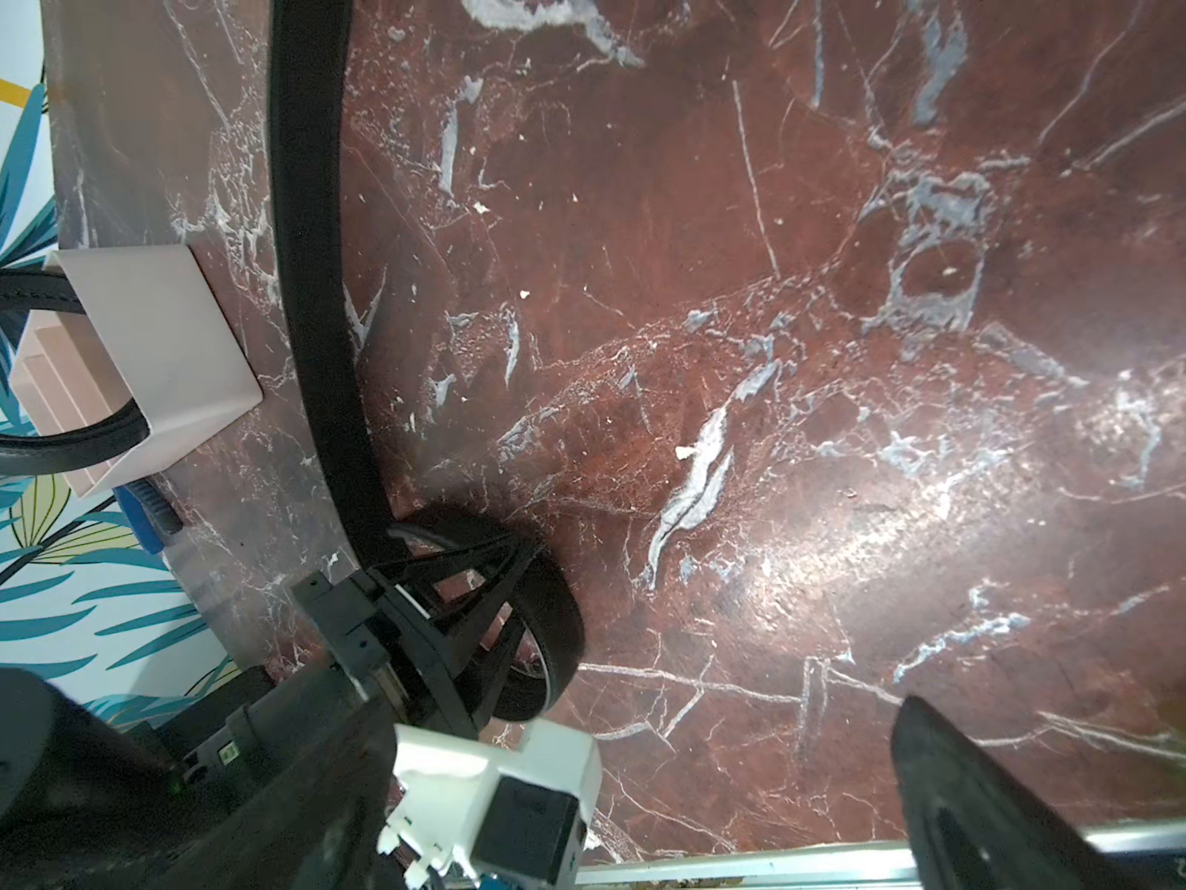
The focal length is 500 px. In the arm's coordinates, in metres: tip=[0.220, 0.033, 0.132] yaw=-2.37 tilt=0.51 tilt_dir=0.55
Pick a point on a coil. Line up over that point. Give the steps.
Coil: at (549, 616)
Spot straight below the gripper: (796, 470)
Offset right in the picture ≈ -0.118 m
Offset up in the picture ≈ -0.100 m
Picture right, in the arm's axes = (cos(yaw), sin(yaw)) = (cos(-2.37), sin(-2.37)) = (-0.717, -0.697)
Picture up, in the arm's axes = (-sin(yaw), cos(yaw)) = (0.697, -0.717)
Move = offset right × picture right + offset up × picture up = -0.118 × (-0.717, -0.697) + (-0.100) × (0.697, -0.717) = (0.015, 0.154) m
Goal = tip + move = (0.220, 0.033) + (0.015, 0.154) = (0.235, 0.187) m
Distance to move = √(0.015² + 0.154²) = 0.155 m
Lined up to begin with (within 0.02 m)? 0.155 ≥ 0.02, so no
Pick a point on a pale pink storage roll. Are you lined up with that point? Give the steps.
Pale pink storage roll: at (164, 337)
Spot straight below the gripper: (796, 470)
Offset right in the picture ≈ -0.415 m
Offset up in the picture ≈ 0.022 m
Picture right, in the arm's axes = (cos(yaw), sin(yaw)) = (cos(-2.37), sin(-2.37)) = (-0.717, -0.697)
Picture up, in the arm's axes = (-sin(yaw), cos(yaw)) = (0.697, -0.717)
Move = offset right × picture right + offset up × picture up = -0.415 × (-0.717, -0.697) + 0.022 × (0.697, -0.717) = (0.313, 0.273) m
Goal = tip + move = (0.220, 0.033) + (0.313, 0.273) = (0.533, 0.306) m
Distance to move = √(0.313² + 0.273²) = 0.415 m
Lined up (within 0.02 m)? 0.415 ≥ 0.02, so no
